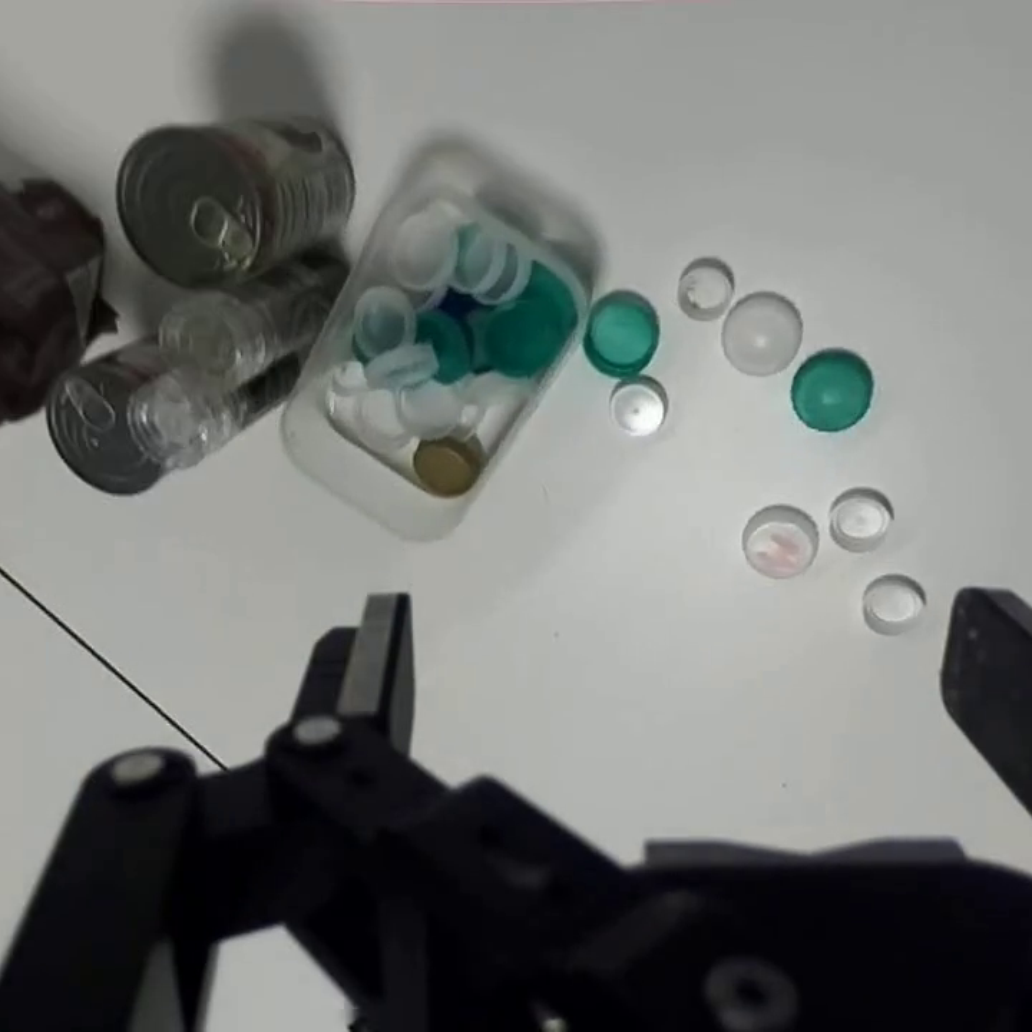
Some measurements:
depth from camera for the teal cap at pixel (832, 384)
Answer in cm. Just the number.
49.6
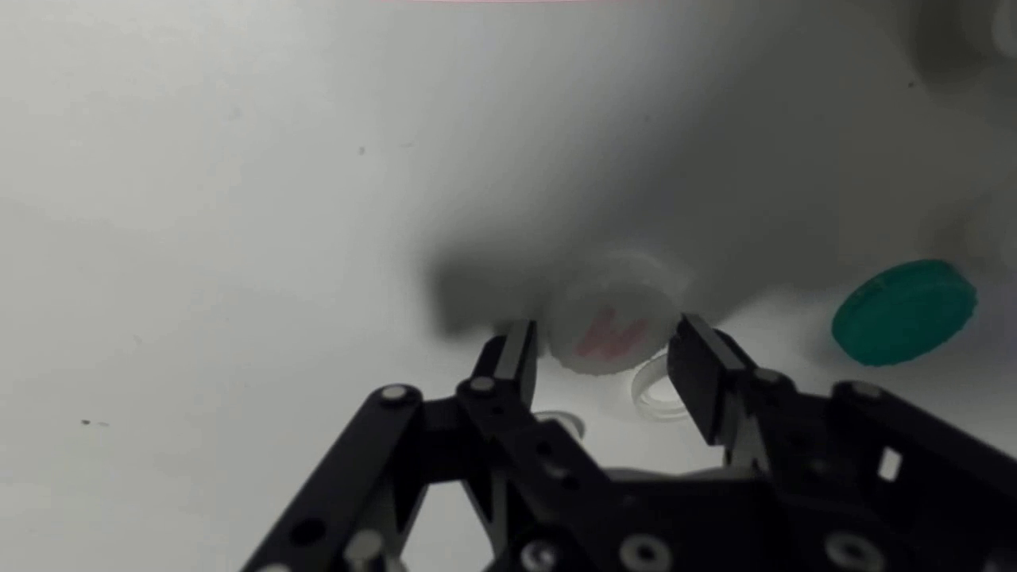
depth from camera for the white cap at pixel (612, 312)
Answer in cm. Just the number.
15.4
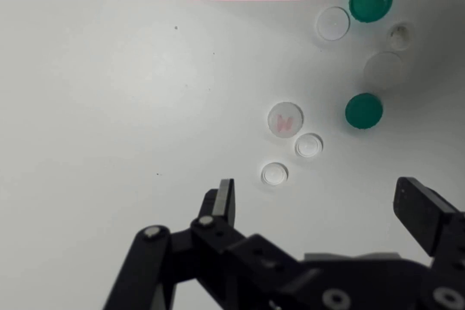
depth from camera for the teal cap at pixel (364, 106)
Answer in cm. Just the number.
32.7
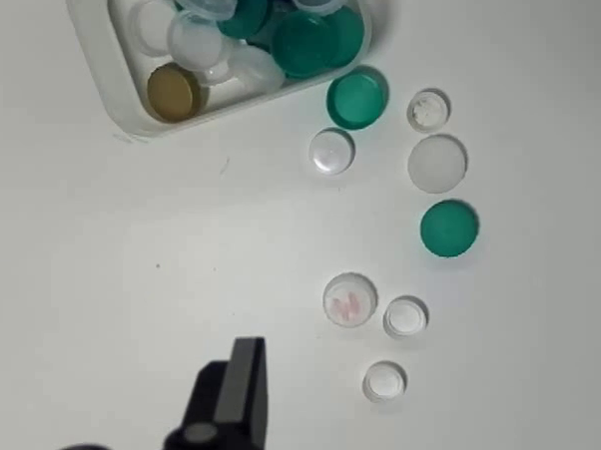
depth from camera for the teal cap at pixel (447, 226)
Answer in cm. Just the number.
48.1
